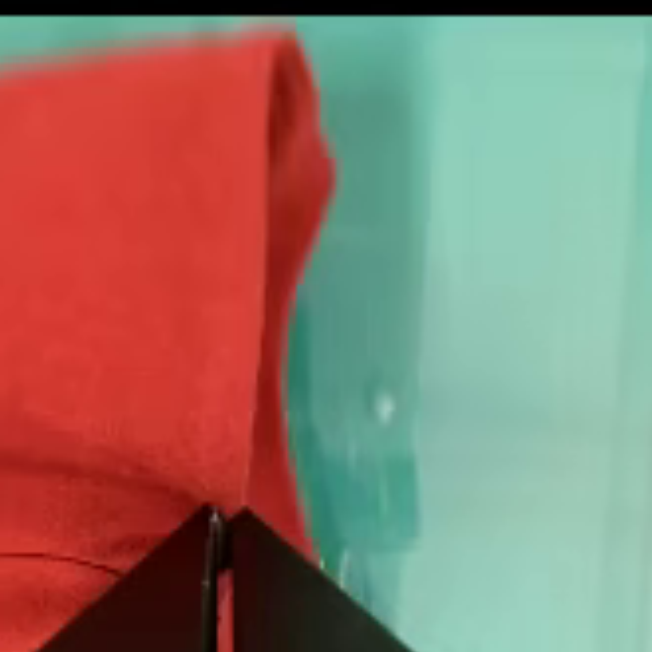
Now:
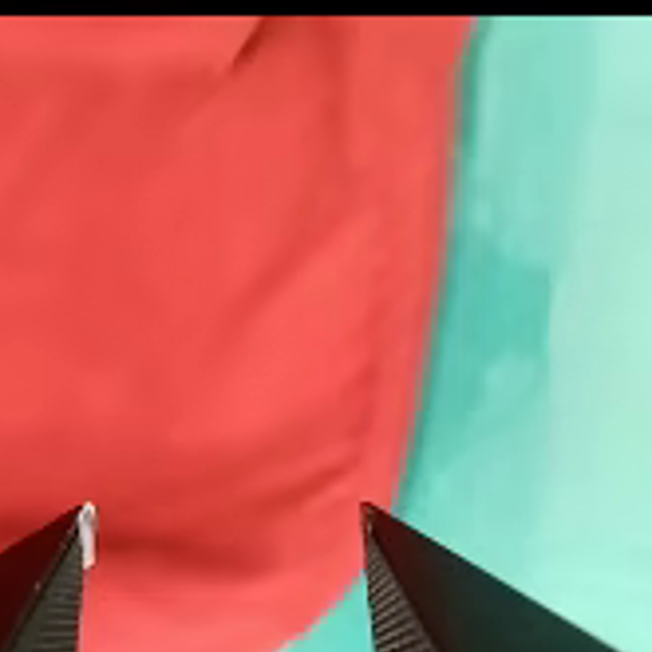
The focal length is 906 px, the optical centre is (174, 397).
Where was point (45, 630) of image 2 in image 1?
on the gripper
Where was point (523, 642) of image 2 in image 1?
on the gripper
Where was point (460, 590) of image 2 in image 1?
on the gripper
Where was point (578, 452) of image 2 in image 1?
out of view
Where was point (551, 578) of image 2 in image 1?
out of view
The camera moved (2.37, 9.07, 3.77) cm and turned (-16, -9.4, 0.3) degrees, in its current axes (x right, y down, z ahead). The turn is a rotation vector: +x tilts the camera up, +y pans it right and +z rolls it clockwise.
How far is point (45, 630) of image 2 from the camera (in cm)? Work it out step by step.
Same point in image 1: it moves with the camera, so can't triangulate
Depth ≈ 13.8 cm
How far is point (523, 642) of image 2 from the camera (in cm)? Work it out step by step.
Same point in image 1: it moves with the camera, so can't triangulate
Depth ≈ 11.5 cm
